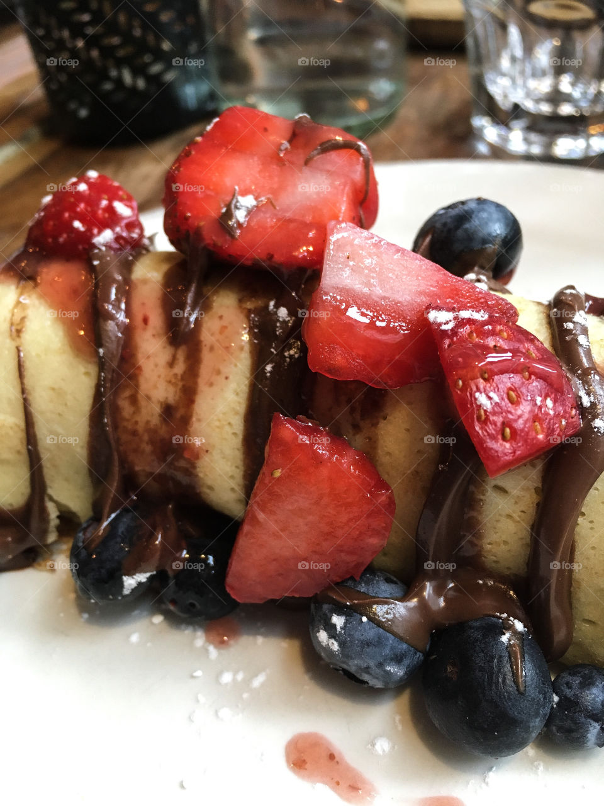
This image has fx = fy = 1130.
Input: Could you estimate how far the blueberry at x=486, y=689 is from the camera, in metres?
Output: 0.126 metres.
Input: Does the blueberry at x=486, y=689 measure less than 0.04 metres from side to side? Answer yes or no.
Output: Yes.
